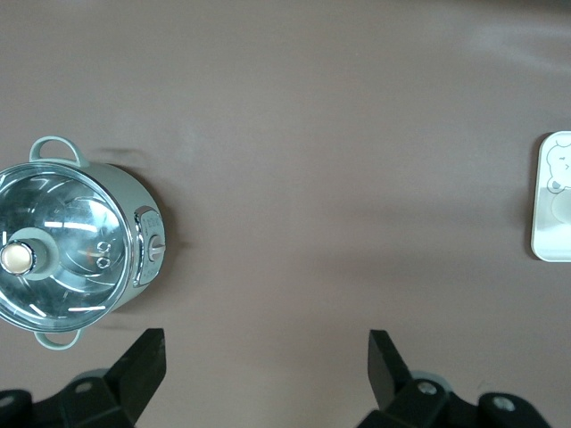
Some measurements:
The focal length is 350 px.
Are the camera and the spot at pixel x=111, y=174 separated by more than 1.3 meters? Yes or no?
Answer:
no
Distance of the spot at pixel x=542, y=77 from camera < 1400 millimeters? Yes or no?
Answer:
yes
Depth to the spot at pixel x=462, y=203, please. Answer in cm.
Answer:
Approximately 59.3 centimeters.
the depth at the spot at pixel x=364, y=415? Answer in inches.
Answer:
Looks like 25.1 inches.
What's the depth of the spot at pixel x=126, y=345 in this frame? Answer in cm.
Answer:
About 63.0 centimeters.
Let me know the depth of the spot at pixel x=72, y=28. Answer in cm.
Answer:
56.9 centimeters or so.
